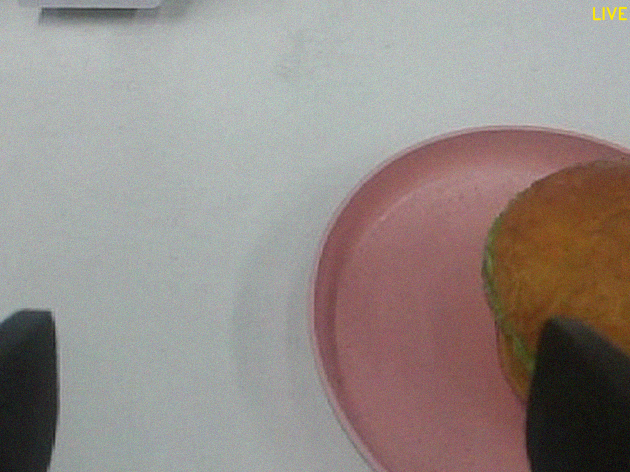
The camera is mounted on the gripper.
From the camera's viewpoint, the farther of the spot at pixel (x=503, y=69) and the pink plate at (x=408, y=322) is the spot at pixel (x=503, y=69).
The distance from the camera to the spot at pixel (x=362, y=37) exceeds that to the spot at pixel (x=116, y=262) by 9 cm.
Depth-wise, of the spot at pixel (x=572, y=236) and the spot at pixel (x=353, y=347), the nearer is the spot at pixel (x=572, y=236).
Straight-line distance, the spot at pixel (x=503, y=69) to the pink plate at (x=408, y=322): 18 cm.
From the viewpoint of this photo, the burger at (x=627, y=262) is 29 cm away.
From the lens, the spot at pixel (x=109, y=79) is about 49 cm away.
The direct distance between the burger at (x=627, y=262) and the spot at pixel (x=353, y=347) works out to 13 cm.
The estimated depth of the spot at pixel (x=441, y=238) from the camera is 41 cm.
